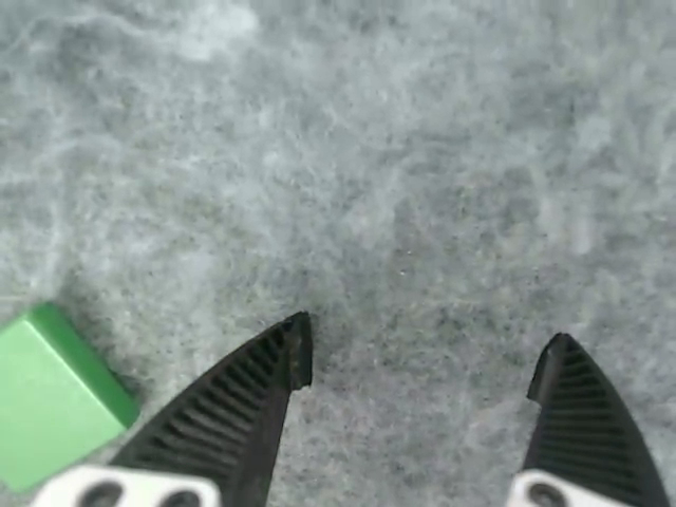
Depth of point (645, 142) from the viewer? 4.6 inches.
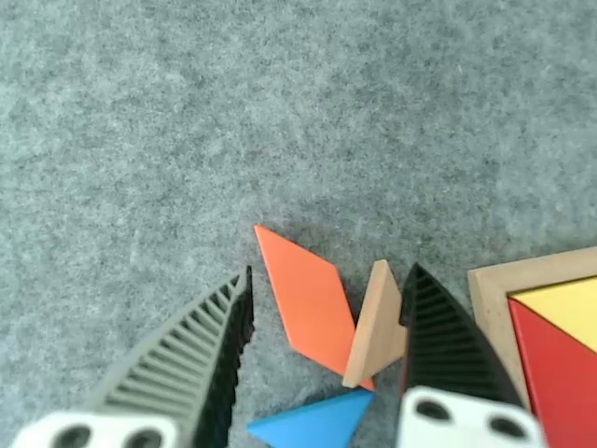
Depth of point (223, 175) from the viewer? 6.7 inches.
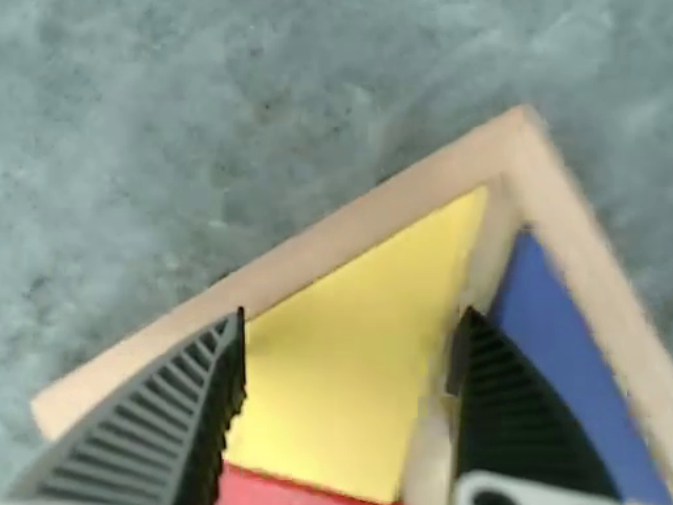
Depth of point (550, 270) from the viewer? 5.0 inches.
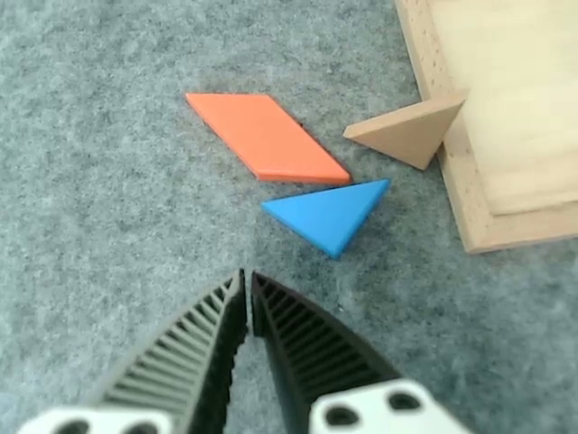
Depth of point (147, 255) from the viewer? 6.3 inches.
